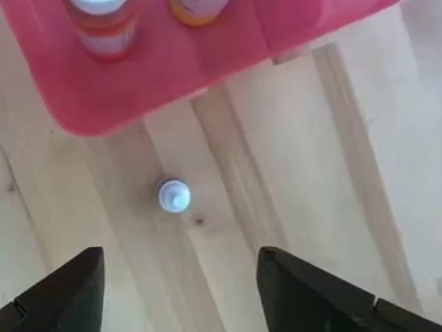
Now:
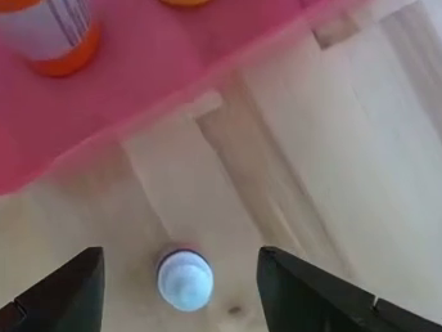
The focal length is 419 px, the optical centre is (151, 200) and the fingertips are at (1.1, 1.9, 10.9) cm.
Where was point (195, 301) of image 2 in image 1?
[180, 206]
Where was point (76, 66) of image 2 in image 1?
[121, 57]
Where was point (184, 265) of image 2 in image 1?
[175, 186]
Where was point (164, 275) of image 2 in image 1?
[163, 190]
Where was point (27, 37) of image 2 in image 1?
[104, 47]
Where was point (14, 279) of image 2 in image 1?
[65, 189]
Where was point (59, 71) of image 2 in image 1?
[111, 60]
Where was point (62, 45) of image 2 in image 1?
[119, 49]
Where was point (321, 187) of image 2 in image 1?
[262, 153]
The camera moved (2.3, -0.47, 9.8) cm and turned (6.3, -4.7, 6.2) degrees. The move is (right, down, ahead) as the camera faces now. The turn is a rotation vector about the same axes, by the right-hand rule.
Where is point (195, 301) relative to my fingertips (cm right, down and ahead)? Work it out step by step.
Same point in image 1: (180, 206)
Lens distortion: small
With the camera's turn undone = (180, 206) rotated by (-6.3, 4.7, -6.2) degrees = (218, 247)
Parallax in y = 247 - 301 = -54 px
Pixels from centre = 247 - 200 = 47 px
Depth = (focal length * move down - pixels from centre * move ahead) / parallax = (419 * (-0.47) - 47 * 9.8) / (-54) = (-196.93 - 460.6) / (-54) = -657.53 / (-54) = 12.2 cm
Right of the camera = (x - centre x) * depth / focal length = (195 - 151) * 12.2 / 419 = 1.3 cm
Down from the camera = (y - centre y) * depth / focal length = (301 - 200) * 12.2 / 419 = 2.9 cm
From the fingertips = (right, down, depth) - fingertips = (1.3, 2.9, 12.2) - (1.1, 1.9, 10.9) = (0.2, 1.0, 1.3) cm
Between the fingers? maybe
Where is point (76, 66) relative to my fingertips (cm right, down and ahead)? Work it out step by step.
Same point in image 1: (121, 57)
Lens distortion: small
With the camera's turn undone = (121, 57) rotated by (-6.3, 4.7, -6.2) degrees = (143, 109)
Parallax in x = 143 - 76 = 67 px
Pixels from centre = 143 - 151 = -8 px
Depth = (focal length * move right - pixels from centre * move ahead) / parallax = (419 * 2.3 - (-8) * 9.8) / 67 = (963.7 - (-78.4)) / 67 = 1042.1 / 67 = 15.6 cm
Right of the camera = (x - centre x) * depth / focal length = (76 - 151) * 15.6 / 419 = -2.8 cm
Down from the camera = (y - centre y) * depth / focal length = (66 - 200) * 15.6 / 419 = -5.0 cm
From the fingertips = (right, down, depth) - fingertips = (-2.8, -5.0, 15.6) - (1.1, 1.9, 10.9) = (-3.9, -6.9, 4.7) cm
Between the fingers? no
